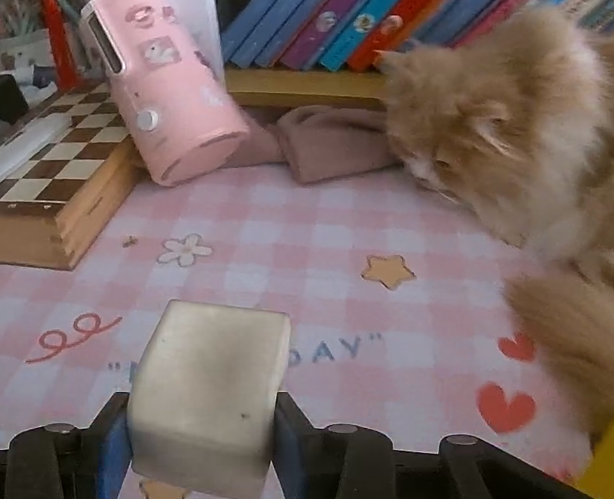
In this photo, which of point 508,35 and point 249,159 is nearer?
point 508,35

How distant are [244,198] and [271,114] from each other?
124 millimetres

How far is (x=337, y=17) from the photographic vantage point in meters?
0.529

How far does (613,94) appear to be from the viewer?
1.136 ft

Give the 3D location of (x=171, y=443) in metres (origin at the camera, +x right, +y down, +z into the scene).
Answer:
(-0.030, 0.045, 0.118)

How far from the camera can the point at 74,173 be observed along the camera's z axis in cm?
38.3

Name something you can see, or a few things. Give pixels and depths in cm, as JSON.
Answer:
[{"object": "pale grey rectangular eraser block", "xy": [209, 398], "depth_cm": 12.5}, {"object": "fluffy ginger cat", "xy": [612, 160], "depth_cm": 33.3}]

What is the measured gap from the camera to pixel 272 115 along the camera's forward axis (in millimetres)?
519

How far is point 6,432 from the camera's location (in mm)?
249

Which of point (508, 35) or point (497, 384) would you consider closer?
point (497, 384)

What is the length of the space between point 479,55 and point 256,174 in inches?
8.29

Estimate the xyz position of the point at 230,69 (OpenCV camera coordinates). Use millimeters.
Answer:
(-78, -195, 571)

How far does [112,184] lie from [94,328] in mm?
141

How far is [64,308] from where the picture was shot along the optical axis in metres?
0.330

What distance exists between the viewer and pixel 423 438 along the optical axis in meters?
0.258

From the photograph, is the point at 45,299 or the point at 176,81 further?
the point at 176,81

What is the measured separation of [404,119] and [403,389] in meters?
0.218

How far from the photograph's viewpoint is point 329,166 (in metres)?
0.451
